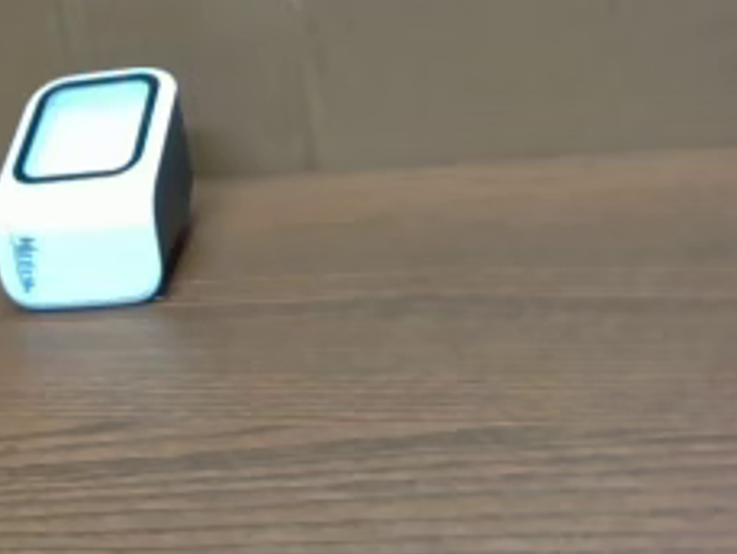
Q: Work out how far the spot at pixel (391, 152) is from the spot at pixel (374, 291).
1) 15.3 centimeters
2) 30.6 centimeters
3) 7.6 centimeters
4) 3.8 centimeters
A: 1)
Q: Can you tell if the spot at pixel (181, 281) is more than 100 centimeters away from the camera?
1) Yes
2) No
A: 2)
Q: Where along the depth axis is the spot at pixel (342, 494), counting from the camera?
1) 18.6 centimeters
2) 38.4 centimeters
3) 9.0 centimeters
4) 79.1 centimeters
A: 2)
Q: What's the depth of the spot at pixel (391, 314) in this frame?
1) 33.2 centimeters
2) 105.7 centimeters
3) 71.8 centimeters
4) 48.8 centimeters
A: 4)
